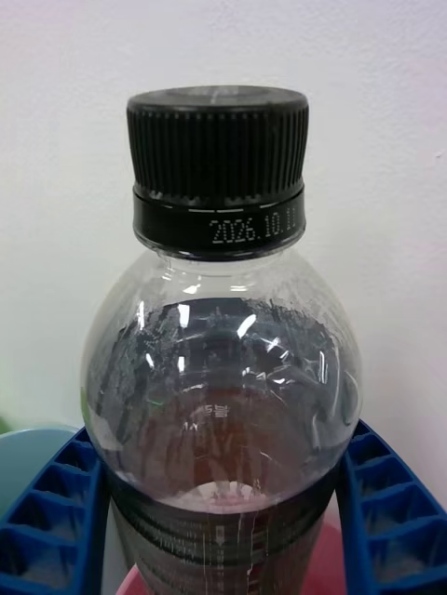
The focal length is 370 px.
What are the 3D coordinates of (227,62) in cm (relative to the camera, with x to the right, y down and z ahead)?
(0.4, -12.9, 19.7)

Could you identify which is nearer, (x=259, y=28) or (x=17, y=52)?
(x=259, y=28)

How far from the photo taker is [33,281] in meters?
0.30

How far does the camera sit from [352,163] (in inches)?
7.97

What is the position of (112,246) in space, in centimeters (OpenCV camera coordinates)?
(-7.4, -3.7, 25.1)

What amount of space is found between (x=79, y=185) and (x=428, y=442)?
11.89 inches

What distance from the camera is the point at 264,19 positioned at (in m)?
0.18

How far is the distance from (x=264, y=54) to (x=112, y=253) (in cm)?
15.1

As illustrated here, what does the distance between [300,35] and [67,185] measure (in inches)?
6.67

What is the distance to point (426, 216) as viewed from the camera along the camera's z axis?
202 mm

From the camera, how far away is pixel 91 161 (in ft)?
0.78

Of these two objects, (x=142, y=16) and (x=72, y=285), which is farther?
(x=72, y=285)

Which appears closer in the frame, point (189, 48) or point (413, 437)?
point (189, 48)

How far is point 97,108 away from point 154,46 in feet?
0.17

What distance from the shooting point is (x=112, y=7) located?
0.20 metres

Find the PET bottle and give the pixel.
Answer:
(222, 373)

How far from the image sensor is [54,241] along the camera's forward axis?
273mm

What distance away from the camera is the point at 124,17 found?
0.20 metres
